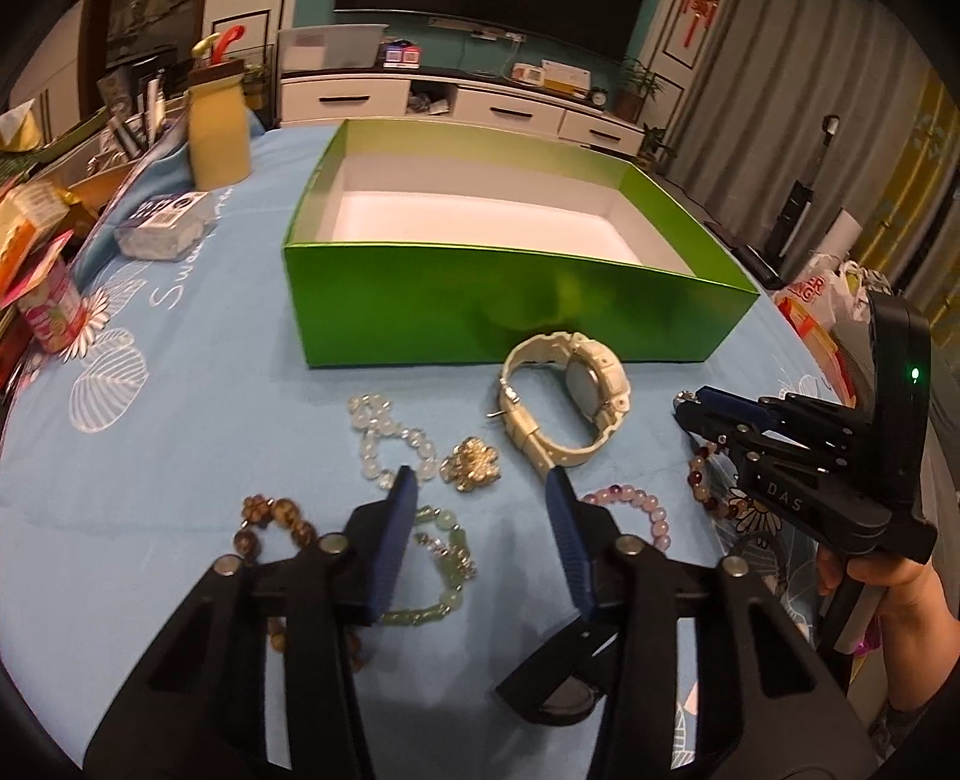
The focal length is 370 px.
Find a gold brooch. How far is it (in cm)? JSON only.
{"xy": [471, 465], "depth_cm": 15.2}
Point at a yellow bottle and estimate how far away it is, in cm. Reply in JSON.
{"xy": [219, 138], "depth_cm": 23.5}
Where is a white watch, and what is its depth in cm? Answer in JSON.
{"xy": [570, 396], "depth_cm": 20.0}
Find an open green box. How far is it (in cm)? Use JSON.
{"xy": [510, 312], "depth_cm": 17.0}
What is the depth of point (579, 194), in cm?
33.1
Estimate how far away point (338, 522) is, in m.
0.134
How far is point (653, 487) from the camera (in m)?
0.175
